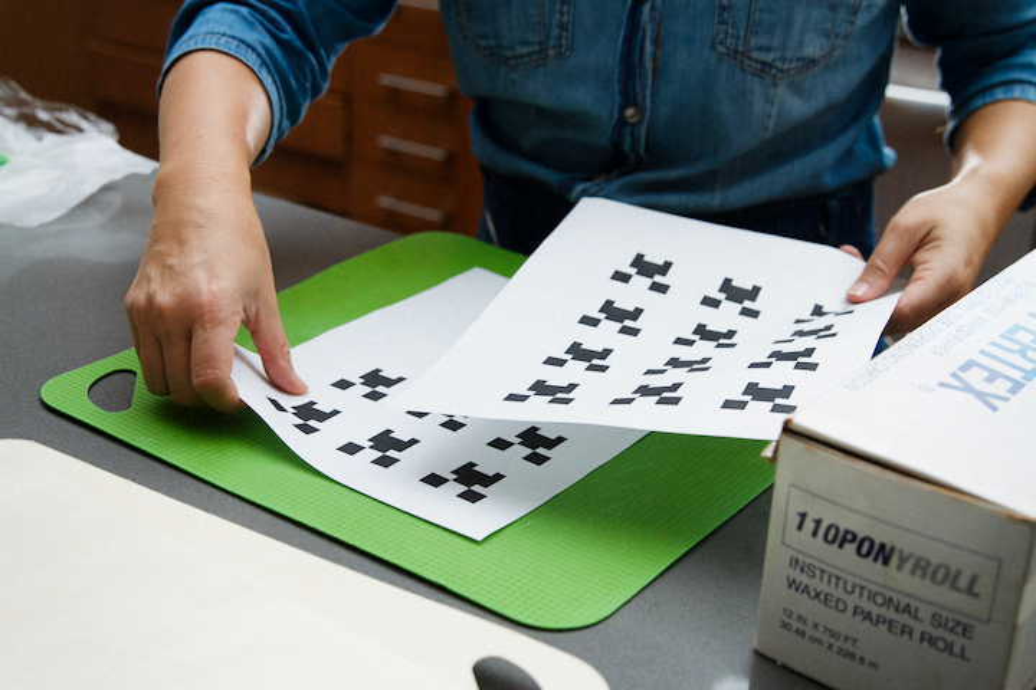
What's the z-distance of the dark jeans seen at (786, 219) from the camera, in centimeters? Around 100.9 cm
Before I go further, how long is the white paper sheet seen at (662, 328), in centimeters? Around 28.4 cm
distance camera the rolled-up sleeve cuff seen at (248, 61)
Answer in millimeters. Around 892 mm
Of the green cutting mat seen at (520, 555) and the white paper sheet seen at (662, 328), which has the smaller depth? The green cutting mat
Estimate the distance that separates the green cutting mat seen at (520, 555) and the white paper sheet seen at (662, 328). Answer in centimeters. Around 18.4 cm
